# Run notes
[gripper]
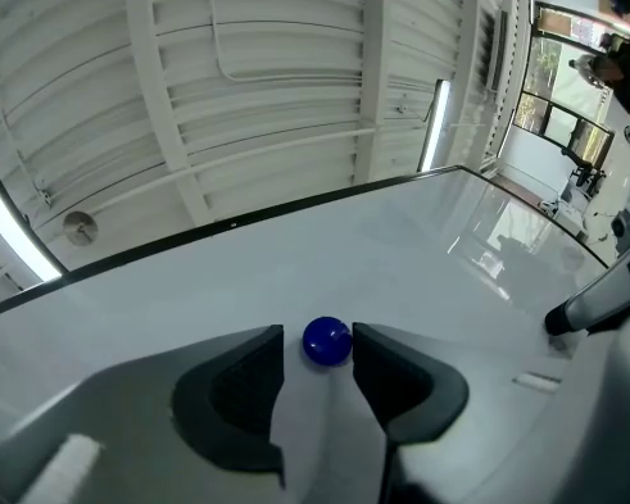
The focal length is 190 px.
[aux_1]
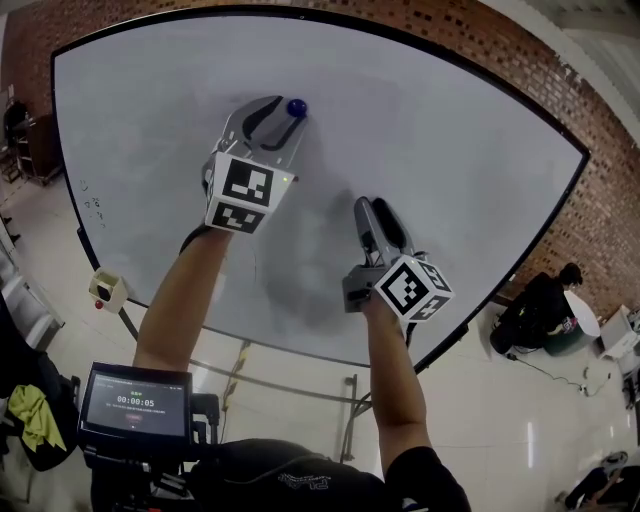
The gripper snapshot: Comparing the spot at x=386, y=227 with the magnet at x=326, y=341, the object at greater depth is the spot at x=386, y=227.
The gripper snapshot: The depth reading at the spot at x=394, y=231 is 17.0 cm.
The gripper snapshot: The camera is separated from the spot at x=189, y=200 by 107.8 cm.
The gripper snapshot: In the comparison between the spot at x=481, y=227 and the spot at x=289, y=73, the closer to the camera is the spot at x=481, y=227.
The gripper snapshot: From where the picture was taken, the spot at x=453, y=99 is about 177.4 cm away.
